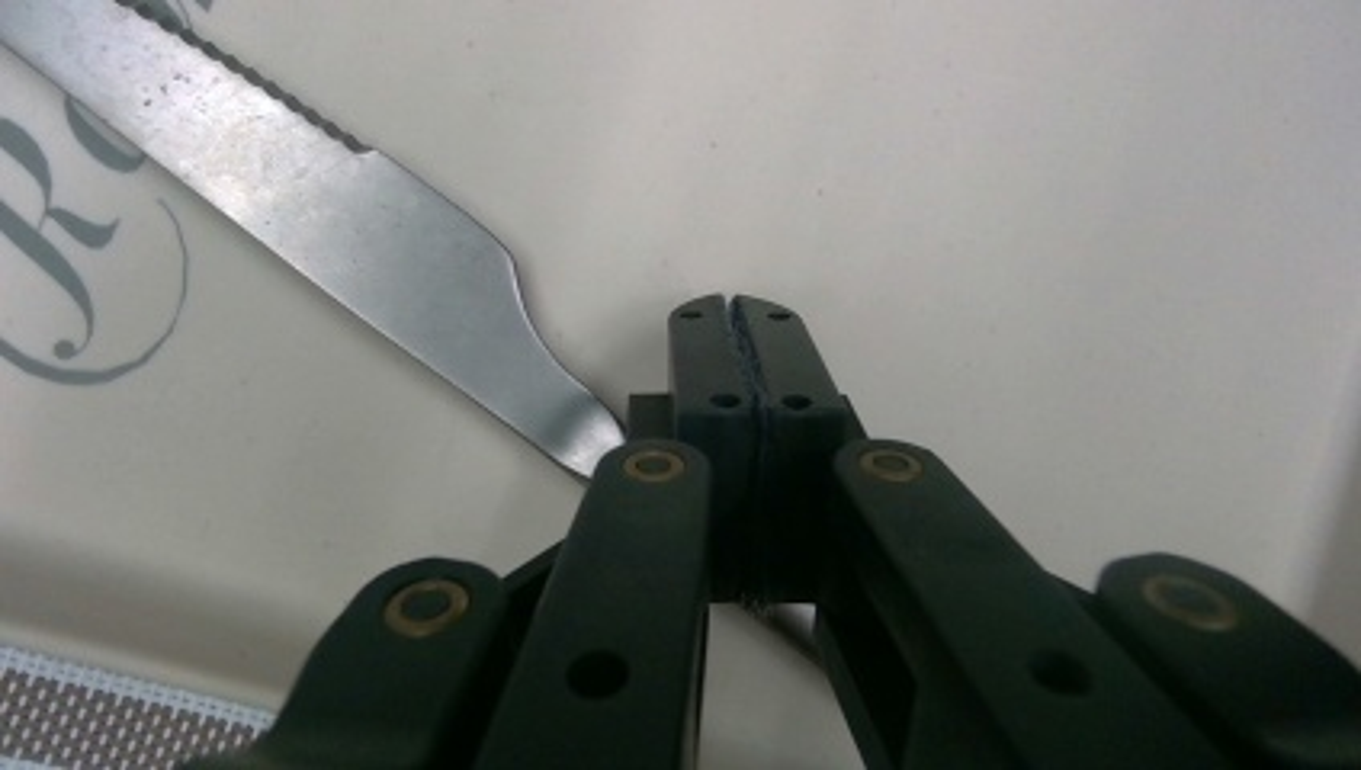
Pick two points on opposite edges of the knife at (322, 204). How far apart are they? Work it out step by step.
True span ≈ 2.0 cm
Endpoints: (283, 259), (364, 147)
Span in the image = √((364 − 283)² + (259 − 147)²) = 138 px
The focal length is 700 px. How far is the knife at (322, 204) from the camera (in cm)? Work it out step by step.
Depth = focal length × true span ÷ span in the image = 700 × 2.0 ÷ 138 = 10.1 cm
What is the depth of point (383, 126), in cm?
10.2
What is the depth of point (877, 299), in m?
0.117
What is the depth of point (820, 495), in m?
0.081
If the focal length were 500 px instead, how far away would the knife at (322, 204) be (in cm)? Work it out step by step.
Depth = focal length × true span ÷ span in the image = 500 × 2.0 ÷ 138 = 7.2 cm
